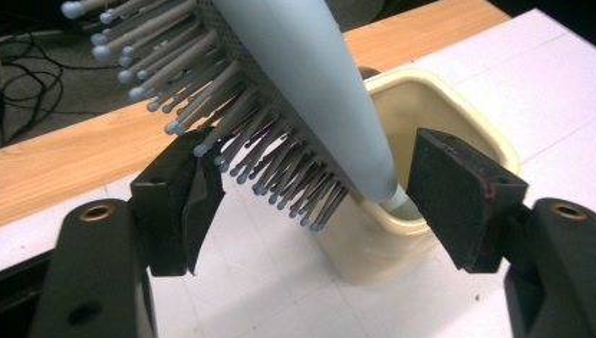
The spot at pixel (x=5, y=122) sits 113.0 cm from the camera.
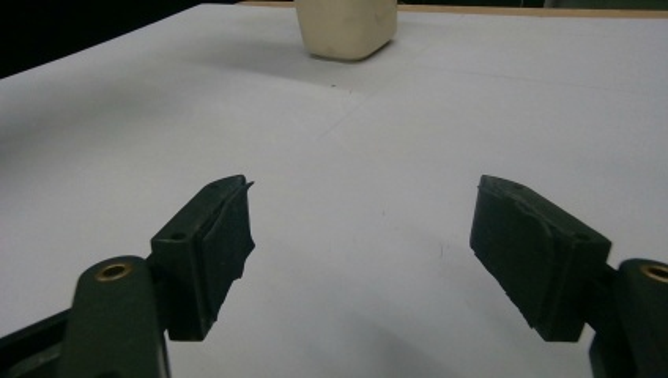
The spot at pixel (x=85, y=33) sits 67.3 cm from the camera.
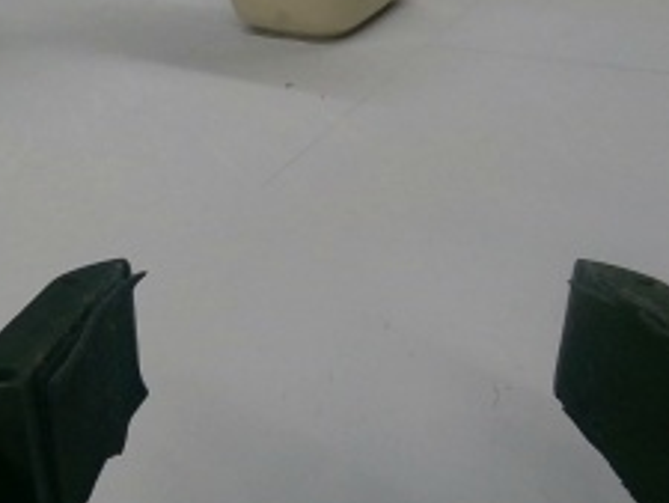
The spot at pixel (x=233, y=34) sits 36.5 cm from the camera.
